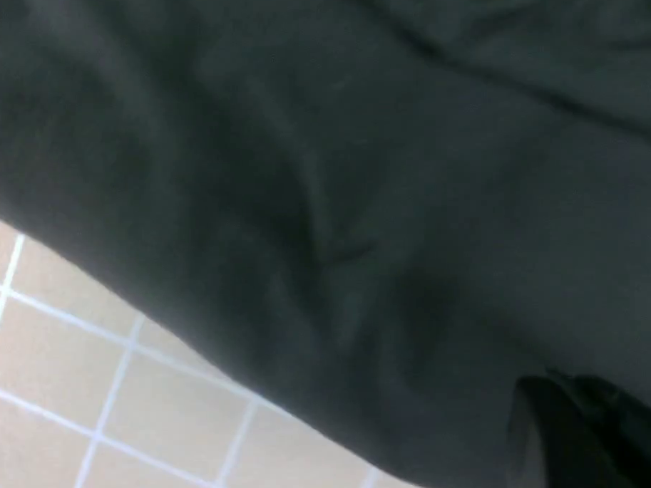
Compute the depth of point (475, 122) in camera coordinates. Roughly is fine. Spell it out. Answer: Eighteen centimetres.
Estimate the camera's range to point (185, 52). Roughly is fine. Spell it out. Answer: Nineteen centimetres.
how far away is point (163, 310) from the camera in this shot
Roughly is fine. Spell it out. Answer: Twenty-one centimetres.
